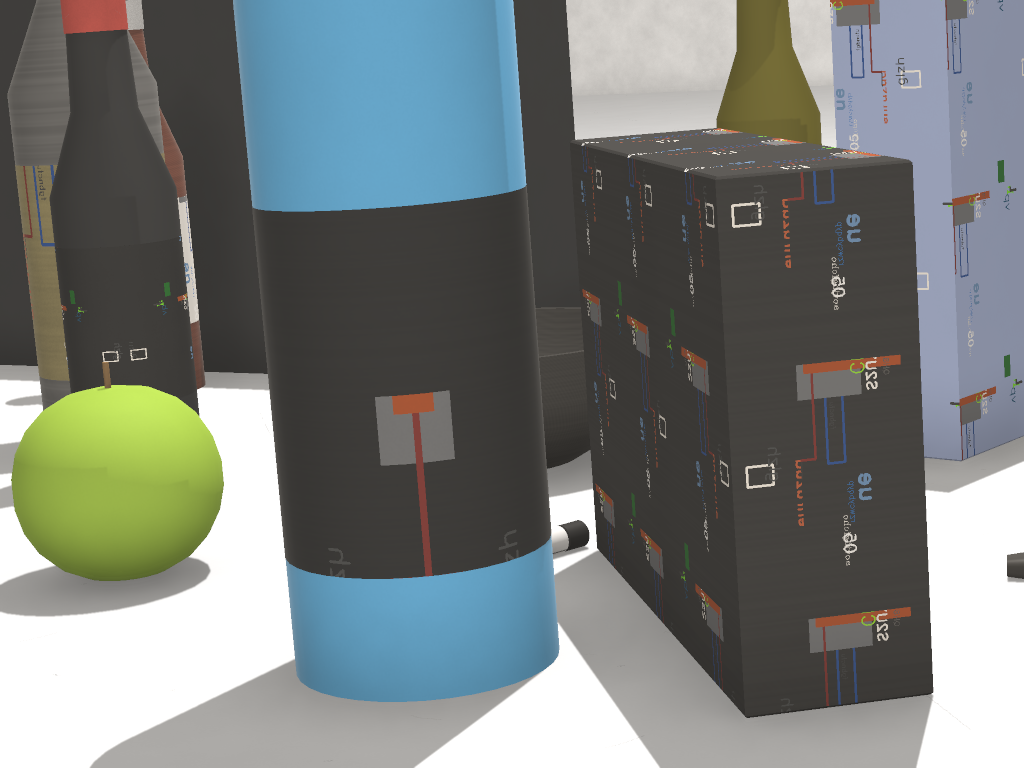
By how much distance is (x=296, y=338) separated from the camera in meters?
0.66

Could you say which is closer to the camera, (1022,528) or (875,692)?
(875,692)

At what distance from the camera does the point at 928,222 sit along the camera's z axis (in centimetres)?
92.2

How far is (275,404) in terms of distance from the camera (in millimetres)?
674

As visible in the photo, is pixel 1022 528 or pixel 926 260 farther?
pixel 926 260

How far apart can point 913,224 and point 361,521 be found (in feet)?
0.62

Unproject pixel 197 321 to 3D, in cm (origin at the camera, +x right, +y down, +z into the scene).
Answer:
(-18.9, -3.7, 126.8)

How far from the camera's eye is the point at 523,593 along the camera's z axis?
67.3cm

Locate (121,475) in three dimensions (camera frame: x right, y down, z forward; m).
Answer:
(-0.147, 0.034, 0.797)

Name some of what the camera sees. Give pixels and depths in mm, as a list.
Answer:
- bottle (117, 222): 984 mm

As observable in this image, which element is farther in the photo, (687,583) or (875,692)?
(687,583)

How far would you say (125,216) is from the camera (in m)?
0.98

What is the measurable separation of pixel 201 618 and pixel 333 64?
0.24 metres

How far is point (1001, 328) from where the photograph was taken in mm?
951

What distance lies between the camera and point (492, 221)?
651mm

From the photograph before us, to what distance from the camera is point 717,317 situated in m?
0.61

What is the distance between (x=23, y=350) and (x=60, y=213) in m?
0.43

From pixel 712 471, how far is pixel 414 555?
9.6cm
